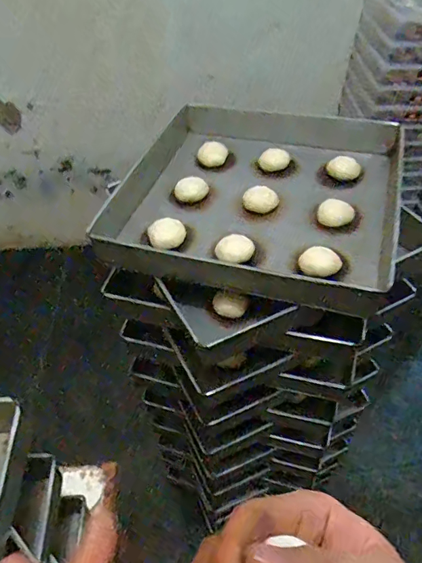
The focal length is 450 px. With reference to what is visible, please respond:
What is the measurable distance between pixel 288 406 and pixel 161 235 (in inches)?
15.72

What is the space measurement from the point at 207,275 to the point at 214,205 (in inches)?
7.51

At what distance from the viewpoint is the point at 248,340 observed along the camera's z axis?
2.303ft

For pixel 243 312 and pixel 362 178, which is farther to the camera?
pixel 362 178

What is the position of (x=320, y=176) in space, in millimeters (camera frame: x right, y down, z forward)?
(193, -185, 784)

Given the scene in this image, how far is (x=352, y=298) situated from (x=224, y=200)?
298 millimetres

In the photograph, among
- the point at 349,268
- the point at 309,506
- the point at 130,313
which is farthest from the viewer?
the point at 130,313

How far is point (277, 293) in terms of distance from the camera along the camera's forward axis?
59.4cm

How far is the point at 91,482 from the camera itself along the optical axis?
0.696 meters

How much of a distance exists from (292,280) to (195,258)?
0.129m

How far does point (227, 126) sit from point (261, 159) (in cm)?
16.8

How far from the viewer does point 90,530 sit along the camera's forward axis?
64.5cm

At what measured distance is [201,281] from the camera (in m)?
0.631

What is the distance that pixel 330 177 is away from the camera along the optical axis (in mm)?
779

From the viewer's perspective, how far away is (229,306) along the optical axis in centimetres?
64.6

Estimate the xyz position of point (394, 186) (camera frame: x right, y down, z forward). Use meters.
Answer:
(0.281, -0.146, 0.684)

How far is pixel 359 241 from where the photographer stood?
0.702 metres

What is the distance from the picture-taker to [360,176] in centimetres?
77.0

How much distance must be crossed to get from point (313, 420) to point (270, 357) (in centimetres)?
20.1

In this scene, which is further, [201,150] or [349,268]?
[201,150]

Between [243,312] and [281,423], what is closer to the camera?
[243,312]

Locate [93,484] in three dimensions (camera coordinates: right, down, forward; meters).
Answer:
(-0.183, 0.317, 0.696)

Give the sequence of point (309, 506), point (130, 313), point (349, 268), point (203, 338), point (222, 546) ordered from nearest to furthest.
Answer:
point (222, 546), point (309, 506), point (349, 268), point (203, 338), point (130, 313)
